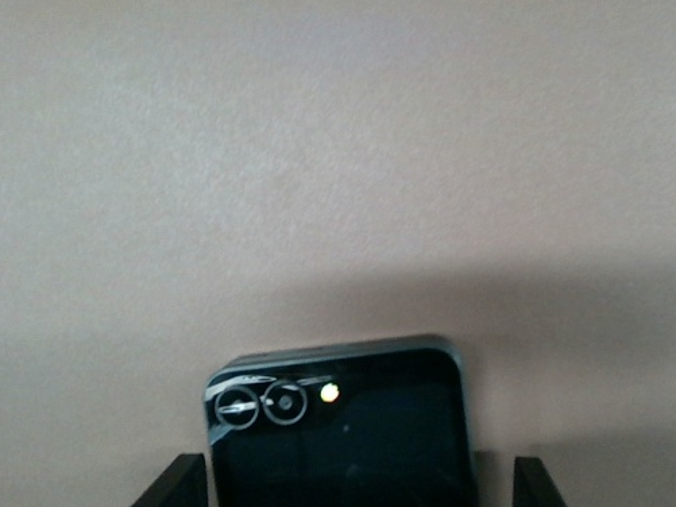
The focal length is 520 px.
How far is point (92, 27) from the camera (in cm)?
14.8
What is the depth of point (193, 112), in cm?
14.9
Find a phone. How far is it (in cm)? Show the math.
Pixel: (340, 459)
Endpoints: (218, 494), (471, 466)
Size in the image = √((471 - 218)² + (494 - 466)²) = 255 px
True size ≈ 6.9 cm
Depth = focal length · true size / size in the image = 520 · 6.9 / 255 = 14.1 cm
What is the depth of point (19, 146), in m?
0.151
